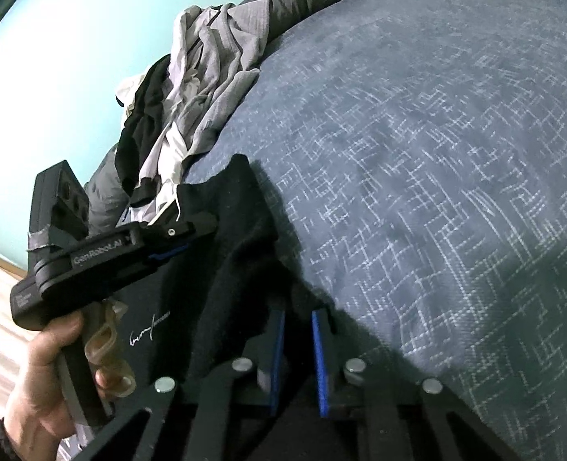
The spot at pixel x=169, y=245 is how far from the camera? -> roughly 16.5 centimetres
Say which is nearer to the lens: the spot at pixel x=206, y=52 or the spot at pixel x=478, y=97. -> the spot at pixel x=478, y=97
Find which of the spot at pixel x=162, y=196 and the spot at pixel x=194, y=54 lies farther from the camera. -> the spot at pixel x=194, y=54
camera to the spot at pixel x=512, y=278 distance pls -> roughly 7.0 centimetres
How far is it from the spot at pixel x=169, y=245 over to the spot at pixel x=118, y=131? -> roughly 113.6 centimetres
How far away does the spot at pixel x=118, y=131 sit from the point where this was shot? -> roughly 92.3 centimetres
